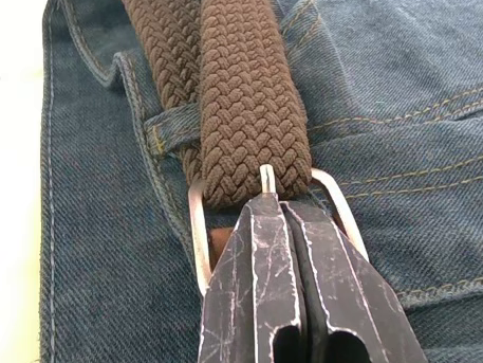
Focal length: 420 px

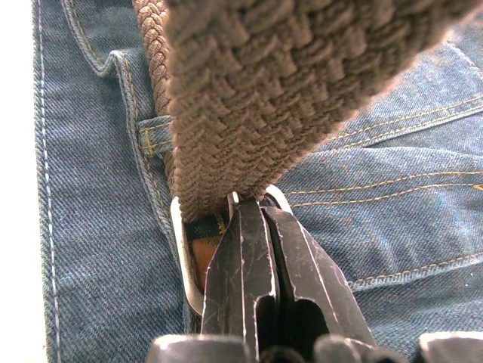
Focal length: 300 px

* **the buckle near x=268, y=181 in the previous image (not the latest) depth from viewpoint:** 10.2 centimetres
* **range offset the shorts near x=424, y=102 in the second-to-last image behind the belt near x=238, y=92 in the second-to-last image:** 4.0 centimetres
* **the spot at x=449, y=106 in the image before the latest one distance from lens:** 15.3 centimetres
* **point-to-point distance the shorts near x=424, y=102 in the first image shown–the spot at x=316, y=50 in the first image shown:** 4.6 centimetres
